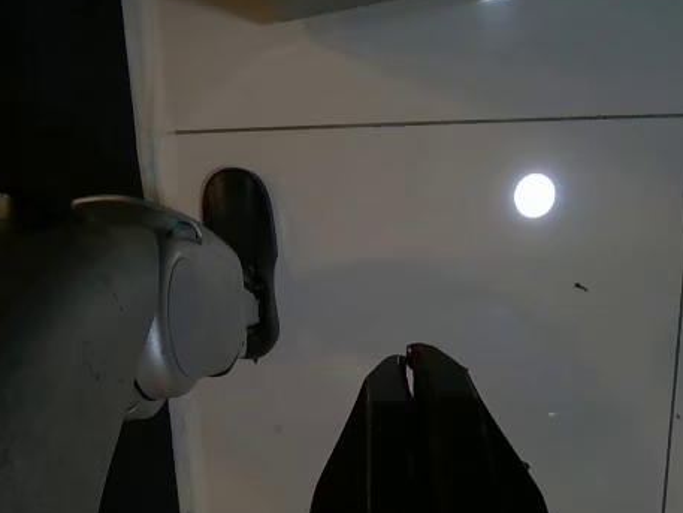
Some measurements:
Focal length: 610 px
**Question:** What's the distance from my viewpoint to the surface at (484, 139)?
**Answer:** 0.619 m

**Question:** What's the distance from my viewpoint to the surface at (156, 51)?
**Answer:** 0.595 m

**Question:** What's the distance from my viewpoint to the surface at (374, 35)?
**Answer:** 0.596 m

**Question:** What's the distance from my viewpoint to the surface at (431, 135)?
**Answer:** 0.617 m

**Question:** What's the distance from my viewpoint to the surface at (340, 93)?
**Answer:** 0.608 m

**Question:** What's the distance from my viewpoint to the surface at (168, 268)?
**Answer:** 0.260 m

